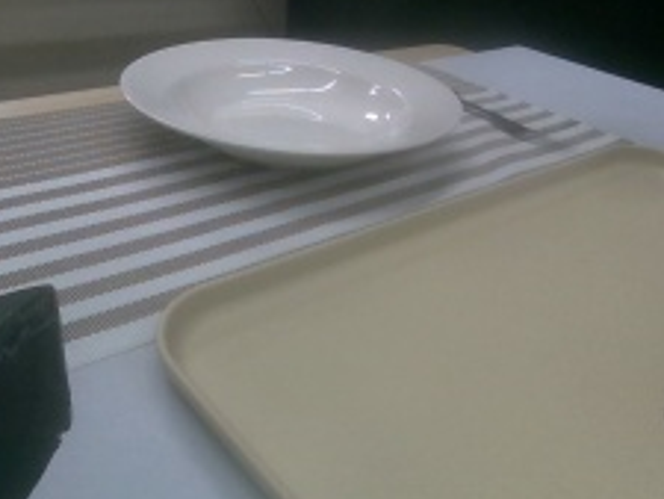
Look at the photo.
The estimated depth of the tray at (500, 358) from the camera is 9.9 in.
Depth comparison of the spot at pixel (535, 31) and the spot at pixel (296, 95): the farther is the spot at pixel (535, 31).
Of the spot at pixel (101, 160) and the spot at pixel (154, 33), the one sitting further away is the spot at pixel (154, 33).
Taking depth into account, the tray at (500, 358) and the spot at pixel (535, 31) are 36.0 in apart.
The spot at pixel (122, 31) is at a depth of 61.0 in.
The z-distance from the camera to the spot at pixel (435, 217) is 13.1 in.
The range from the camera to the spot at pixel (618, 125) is 20.6 in.
